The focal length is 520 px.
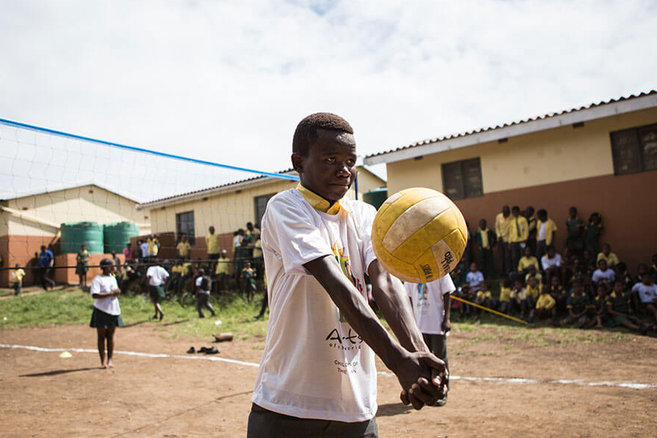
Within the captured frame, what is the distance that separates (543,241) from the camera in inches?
474

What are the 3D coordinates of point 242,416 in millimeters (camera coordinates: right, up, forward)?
(-922, -2116, 5557)

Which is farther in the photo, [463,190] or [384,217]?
[463,190]

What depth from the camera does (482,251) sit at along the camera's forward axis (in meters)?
13.1

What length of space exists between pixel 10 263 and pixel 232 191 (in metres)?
10.5

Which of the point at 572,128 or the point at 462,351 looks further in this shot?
the point at 572,128

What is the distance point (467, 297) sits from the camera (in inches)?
467

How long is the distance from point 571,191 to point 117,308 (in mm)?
10246

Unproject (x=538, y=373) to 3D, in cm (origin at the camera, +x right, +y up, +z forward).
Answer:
(273, -200, 675)

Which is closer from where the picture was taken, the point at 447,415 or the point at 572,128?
the point at 447,415

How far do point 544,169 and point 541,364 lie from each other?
6891 mm

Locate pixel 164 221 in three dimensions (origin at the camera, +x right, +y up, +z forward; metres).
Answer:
(-6.97, -0.10, 22.12)

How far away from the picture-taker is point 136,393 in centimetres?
679

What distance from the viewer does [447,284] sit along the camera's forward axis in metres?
5.88

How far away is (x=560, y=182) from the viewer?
1259cm

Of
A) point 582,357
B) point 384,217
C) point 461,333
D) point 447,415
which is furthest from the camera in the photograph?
point 461,333

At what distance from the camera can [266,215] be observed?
1974 millimetres

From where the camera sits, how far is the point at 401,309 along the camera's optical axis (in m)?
1.78

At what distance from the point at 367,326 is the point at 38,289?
23.7 m

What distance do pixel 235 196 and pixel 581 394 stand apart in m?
15.5

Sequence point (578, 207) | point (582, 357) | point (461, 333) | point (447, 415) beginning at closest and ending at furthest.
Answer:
point (447, 415), point (582, 357), point (461, 333), point (578, 207)

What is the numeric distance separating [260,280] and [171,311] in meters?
2.80

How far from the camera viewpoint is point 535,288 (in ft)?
36.0
